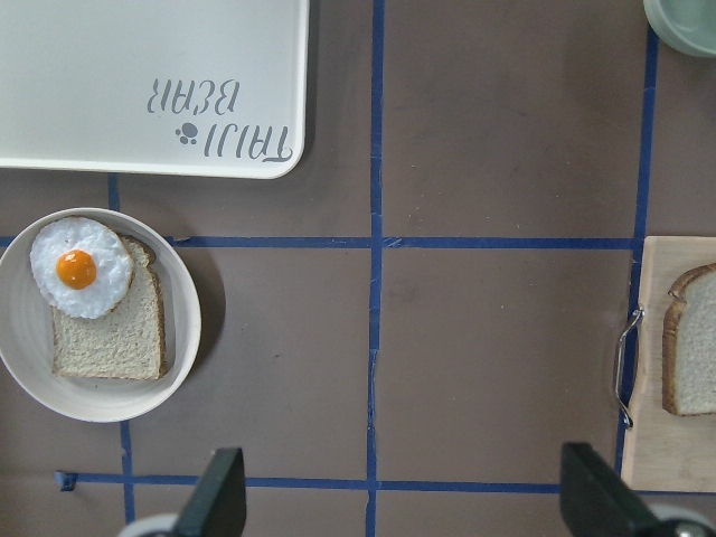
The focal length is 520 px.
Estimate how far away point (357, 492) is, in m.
0.511
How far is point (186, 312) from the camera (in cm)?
48.2
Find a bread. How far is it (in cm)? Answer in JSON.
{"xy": [689, 319], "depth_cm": 44.7}
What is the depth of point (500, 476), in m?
0.502
